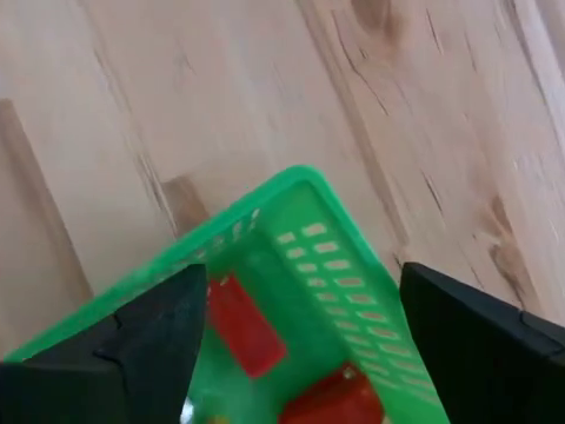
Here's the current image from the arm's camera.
point x=47, y=48 distance to camera: 15.5 cm
point x=365, y=233 z-depth: 16.4 cm
depth to point x=434, y=185: 16.5 cm
point x=71, y=342 observed depth: 6.2 cm
